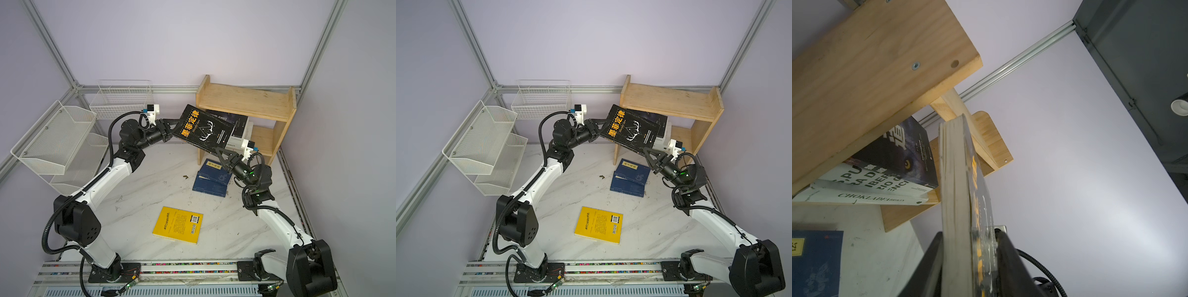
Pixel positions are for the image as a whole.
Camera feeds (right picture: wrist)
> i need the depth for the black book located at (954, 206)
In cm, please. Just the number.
7.9
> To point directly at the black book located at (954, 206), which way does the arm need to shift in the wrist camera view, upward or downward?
up
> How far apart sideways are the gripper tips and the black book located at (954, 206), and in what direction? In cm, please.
left 0.8
